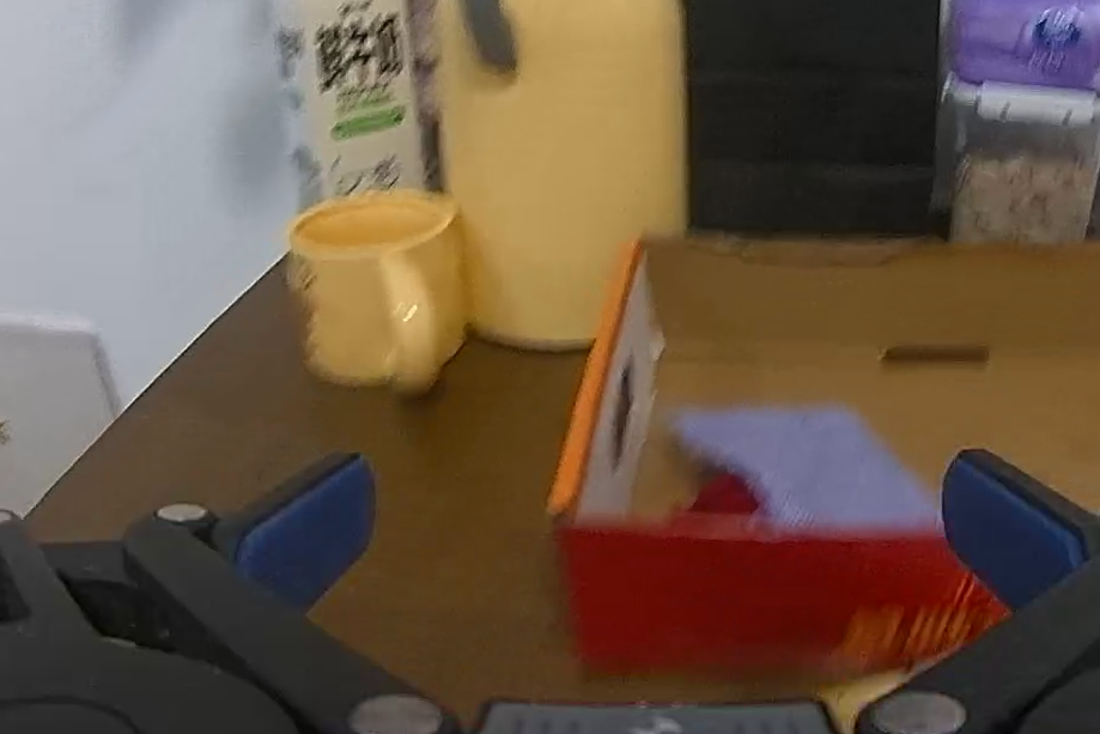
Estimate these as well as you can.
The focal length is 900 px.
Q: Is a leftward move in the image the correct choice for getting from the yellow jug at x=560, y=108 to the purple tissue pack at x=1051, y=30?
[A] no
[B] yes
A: A
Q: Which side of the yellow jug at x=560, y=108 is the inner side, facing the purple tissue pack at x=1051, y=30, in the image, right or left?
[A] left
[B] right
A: B
